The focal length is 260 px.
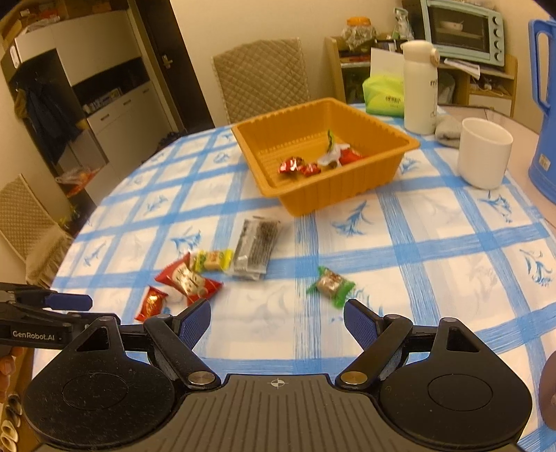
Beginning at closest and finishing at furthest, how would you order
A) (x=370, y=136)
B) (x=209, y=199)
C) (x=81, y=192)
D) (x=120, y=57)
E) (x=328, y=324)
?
(x=328, y=324), (x=370, y=136), (x=209, y=199), (x=81, y=192), (x=120, y=57)

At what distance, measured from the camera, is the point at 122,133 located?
2.146 m

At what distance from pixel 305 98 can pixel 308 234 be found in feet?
3.481

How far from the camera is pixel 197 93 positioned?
2793 mm

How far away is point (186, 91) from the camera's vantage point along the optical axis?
2779 mm

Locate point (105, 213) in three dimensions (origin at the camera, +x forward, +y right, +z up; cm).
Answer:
(51.2, -40.6, 6.3)

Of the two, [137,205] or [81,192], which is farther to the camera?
[81,192]

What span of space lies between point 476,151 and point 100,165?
2650mm

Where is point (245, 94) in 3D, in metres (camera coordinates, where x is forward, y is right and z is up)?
(1.128, -0.157, 0.716)

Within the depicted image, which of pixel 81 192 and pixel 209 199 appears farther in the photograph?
pixel 81 192

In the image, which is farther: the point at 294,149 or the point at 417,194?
the point at 294,149

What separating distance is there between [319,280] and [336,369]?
8.9cm

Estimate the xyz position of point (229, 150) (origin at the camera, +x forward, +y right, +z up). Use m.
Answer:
(0.543, -0.106, 0.197)

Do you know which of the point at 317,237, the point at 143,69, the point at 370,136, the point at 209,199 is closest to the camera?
the point at 317,237

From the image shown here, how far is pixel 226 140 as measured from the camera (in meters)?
0.593

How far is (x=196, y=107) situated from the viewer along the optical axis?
2946 millimetres

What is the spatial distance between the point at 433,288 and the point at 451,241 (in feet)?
0.240

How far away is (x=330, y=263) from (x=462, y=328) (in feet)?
0.683

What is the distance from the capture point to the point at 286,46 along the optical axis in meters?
0.962

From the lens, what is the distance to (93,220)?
0.505 m

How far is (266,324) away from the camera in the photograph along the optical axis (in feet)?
0.806

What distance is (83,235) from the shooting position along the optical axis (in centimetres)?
47.4

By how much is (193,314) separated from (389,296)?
0.639 ft
